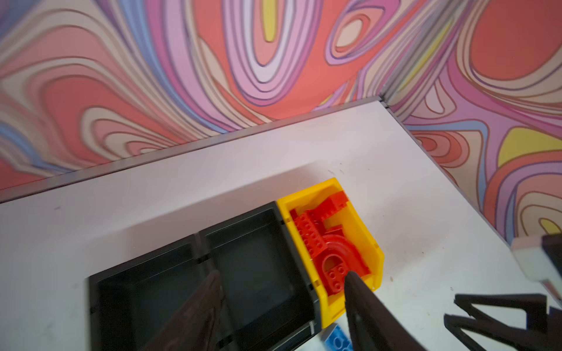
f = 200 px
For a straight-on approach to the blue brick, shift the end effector 7.9 cm to the right and 24.5 cm down.
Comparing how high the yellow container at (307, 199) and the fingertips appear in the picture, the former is higher.
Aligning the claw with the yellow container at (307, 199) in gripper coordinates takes 4.7 cm to the right and 10.5 cm down.
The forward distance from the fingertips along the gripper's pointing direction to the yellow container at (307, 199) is 22.5 cm.
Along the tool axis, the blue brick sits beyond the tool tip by 9.6 cm.
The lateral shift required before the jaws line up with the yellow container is 4.7 cm to the right.
